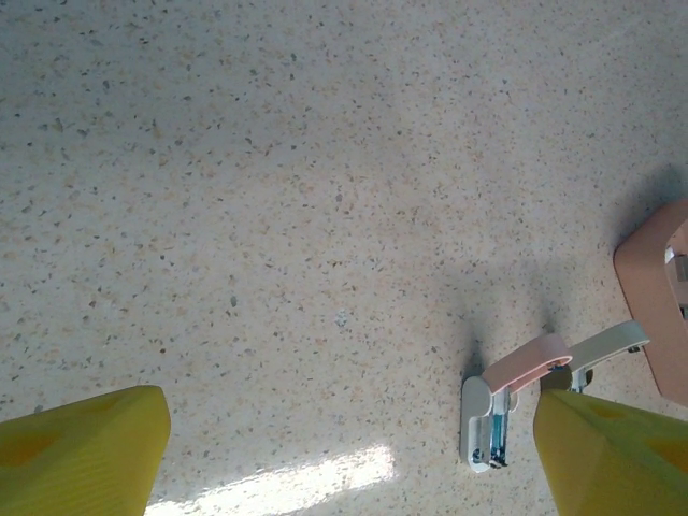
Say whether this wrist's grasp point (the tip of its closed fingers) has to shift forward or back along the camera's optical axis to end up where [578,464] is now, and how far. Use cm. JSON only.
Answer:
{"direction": "back", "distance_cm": 1.7}

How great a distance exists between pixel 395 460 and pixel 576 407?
0.208m

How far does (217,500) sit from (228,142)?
0.185 metres

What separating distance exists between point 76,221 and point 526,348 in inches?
9.68

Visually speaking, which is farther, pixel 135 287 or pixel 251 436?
pixel 251 436

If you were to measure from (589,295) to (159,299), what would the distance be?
33.5 cm

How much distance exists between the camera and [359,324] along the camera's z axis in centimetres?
25.3

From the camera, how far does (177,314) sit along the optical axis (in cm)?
20.7

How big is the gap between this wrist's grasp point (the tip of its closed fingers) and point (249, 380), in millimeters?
142

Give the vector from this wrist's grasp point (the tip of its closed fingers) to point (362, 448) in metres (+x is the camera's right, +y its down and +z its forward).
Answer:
(0.010, 0.081, 0.158)

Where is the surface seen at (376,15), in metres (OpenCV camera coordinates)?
(0.021, -0.154, 0.265)

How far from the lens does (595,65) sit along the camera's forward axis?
0.367 meters

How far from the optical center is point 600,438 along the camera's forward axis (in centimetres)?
7.0

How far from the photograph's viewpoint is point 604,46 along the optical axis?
374 millimetres

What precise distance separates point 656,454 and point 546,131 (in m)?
0.323

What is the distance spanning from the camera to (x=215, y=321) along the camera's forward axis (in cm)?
21.5

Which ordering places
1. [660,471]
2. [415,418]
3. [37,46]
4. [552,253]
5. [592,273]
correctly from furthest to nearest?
1. [592,273]
2. [552,253]
3. [415,418]
4. [37,46]
5. [660,471]

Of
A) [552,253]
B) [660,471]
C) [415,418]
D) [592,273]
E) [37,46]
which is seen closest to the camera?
[660,471]

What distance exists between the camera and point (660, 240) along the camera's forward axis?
0.332m

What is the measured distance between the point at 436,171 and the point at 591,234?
0.173m

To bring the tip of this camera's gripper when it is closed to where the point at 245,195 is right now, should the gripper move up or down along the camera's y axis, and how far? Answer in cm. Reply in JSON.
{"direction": "up", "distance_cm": 6.8}

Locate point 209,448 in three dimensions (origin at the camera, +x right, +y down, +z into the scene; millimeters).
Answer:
(-69, 97, 211)

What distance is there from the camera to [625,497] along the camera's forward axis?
2.54 inches

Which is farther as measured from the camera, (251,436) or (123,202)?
(251,436)

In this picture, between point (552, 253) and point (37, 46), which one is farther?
point (552, 253)

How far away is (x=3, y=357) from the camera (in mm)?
175

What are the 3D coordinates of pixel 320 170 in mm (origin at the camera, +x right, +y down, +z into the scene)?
(-13, -51, 244)
